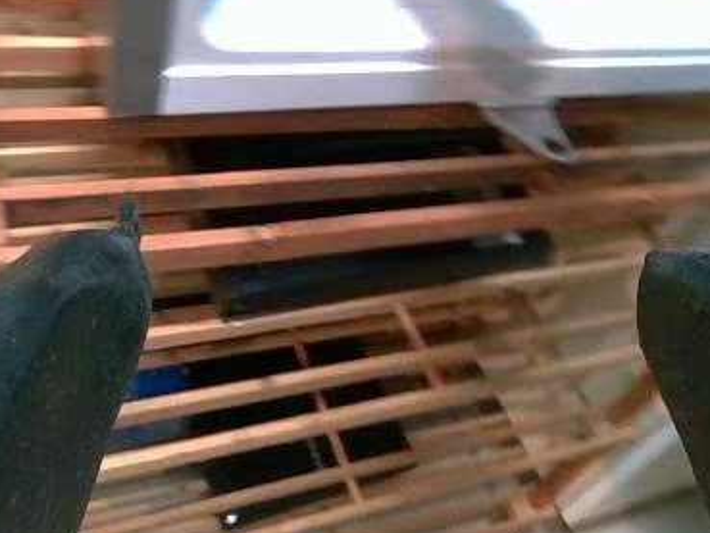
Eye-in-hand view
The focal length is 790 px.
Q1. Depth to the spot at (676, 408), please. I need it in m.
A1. 0.097 meters.

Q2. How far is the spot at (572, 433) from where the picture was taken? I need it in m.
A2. 0.797 meters.

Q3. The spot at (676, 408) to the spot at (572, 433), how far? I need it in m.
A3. 0.737 meters.

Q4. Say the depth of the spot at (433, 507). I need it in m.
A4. 0.897 meters.

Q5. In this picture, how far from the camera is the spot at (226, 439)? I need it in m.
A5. 0.425 meters.

